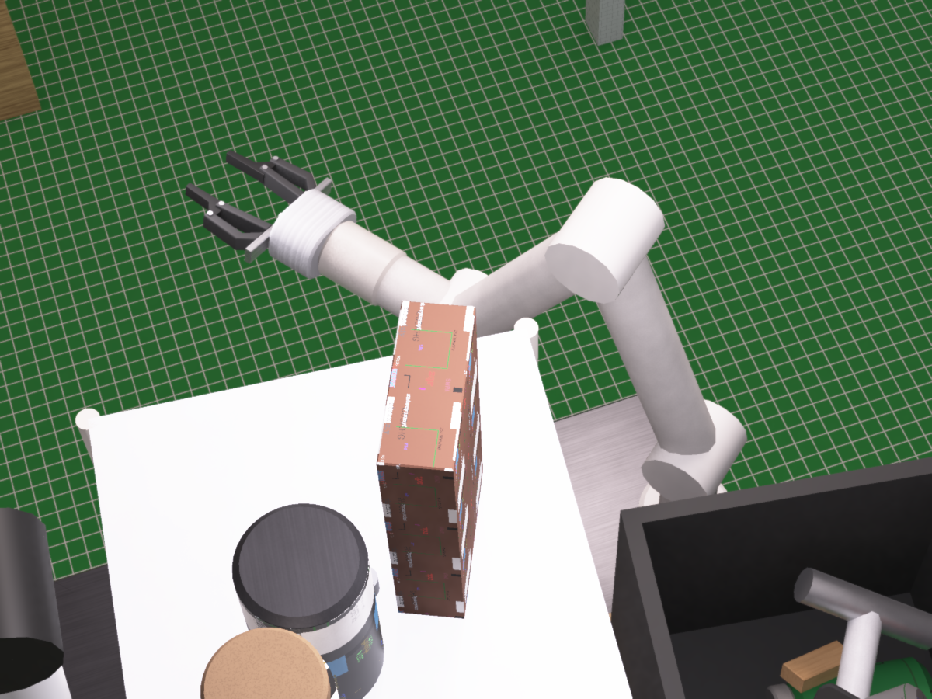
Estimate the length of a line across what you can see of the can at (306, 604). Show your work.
Physical size ≈ 6.4 cm
Edges: (243, 615), (374, 593)
Size in the image = √((374 - 243)² + (615 - 593)²) = 133 px
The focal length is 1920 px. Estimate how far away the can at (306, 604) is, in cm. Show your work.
Distance = focal length · physical size / size in the image = 1920 · 6.4 / 133 = 92.4 cm
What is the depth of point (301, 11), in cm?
315.0
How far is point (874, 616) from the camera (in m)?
1.41
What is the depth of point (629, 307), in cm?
134.3
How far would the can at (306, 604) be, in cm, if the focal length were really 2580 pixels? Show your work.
Distance = focal length · physical size / size in the image = 2580 · 6.4 / 133 = 124.2 cm
